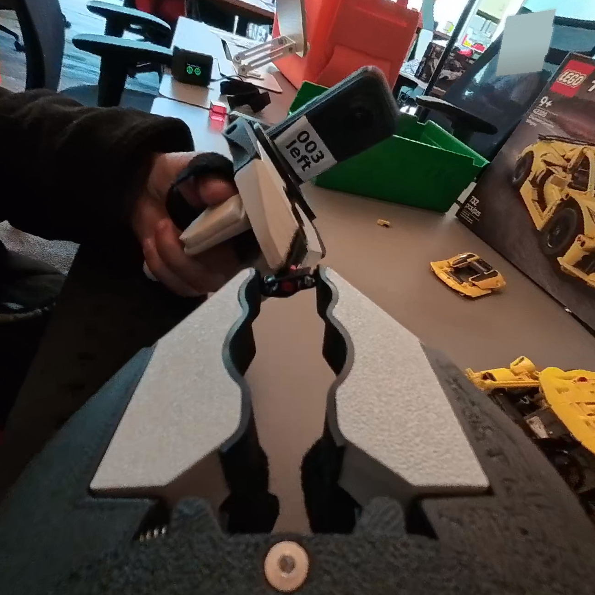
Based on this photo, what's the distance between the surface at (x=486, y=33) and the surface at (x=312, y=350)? 637.5 cm
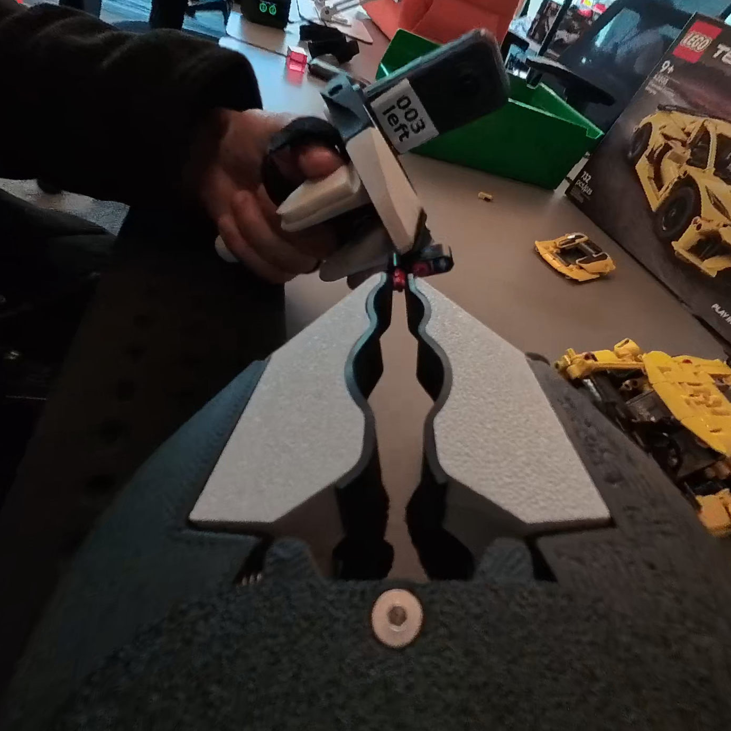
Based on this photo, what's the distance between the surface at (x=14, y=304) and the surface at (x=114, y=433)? 15.6 cm
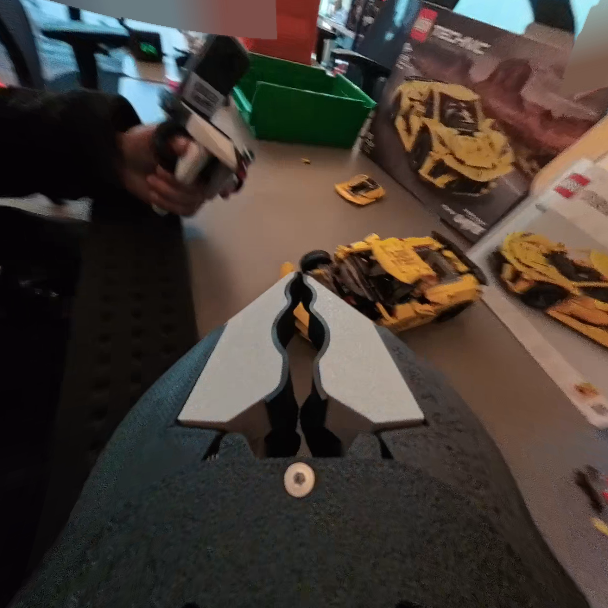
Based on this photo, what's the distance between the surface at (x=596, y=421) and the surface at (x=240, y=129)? 77.4 cm
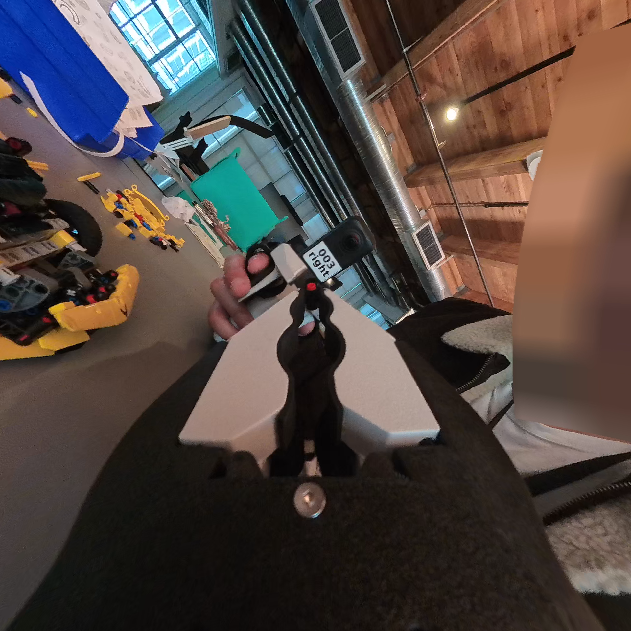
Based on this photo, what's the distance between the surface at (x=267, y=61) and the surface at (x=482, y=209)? 450.6 cm
